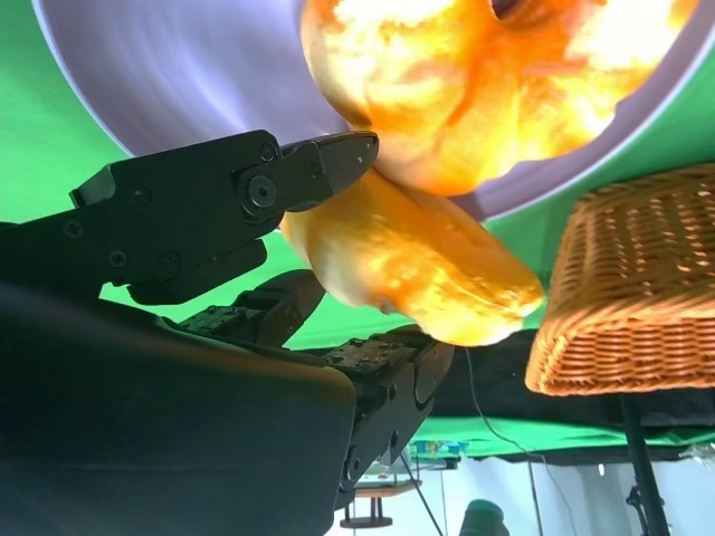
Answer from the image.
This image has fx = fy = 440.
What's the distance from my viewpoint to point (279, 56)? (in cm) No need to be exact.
15 centimetres

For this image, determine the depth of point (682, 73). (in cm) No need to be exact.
14 centimetres

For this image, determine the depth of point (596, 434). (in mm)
706 millimetres

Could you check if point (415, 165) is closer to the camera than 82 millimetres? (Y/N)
N

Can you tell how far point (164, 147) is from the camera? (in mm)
182 millimetres

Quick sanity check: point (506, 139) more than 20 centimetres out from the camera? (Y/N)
N

